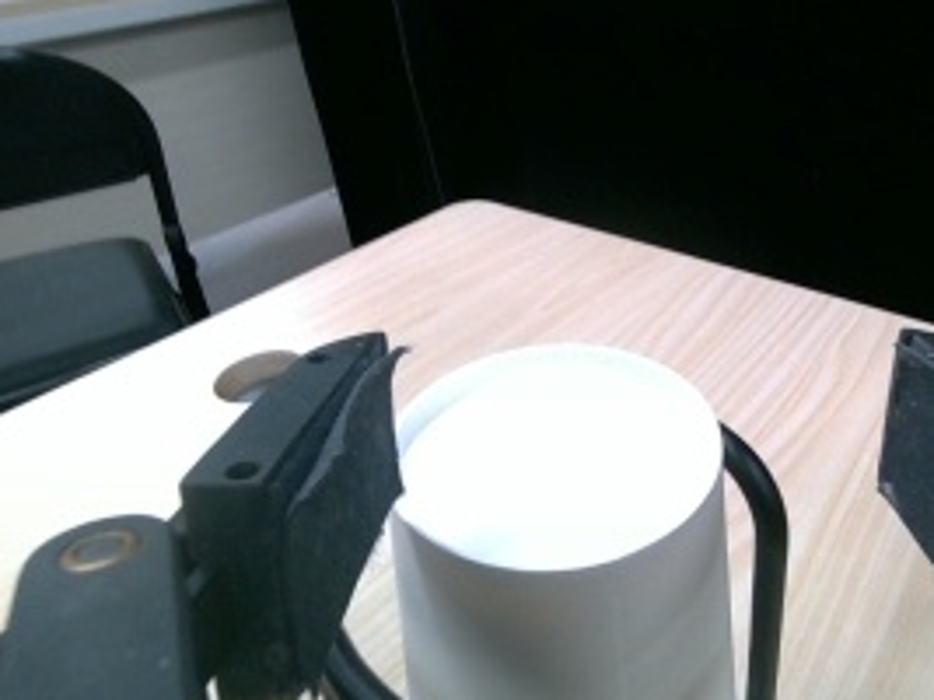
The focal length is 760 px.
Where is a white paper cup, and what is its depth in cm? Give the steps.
Location: (557, 519)
Edges: (398, 564), (722, 542)
Span in pixels = sqrt((722 - 398)^2 + (564 - 542)^2) = 325 px
Physical span ≈ 5.6 cm
Depth = focal length * physical span / span in pixels = 760 * 5.6 / 325 = 13.1 cm
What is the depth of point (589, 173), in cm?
128.3
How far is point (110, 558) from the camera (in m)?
0.062
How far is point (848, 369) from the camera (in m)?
0.396
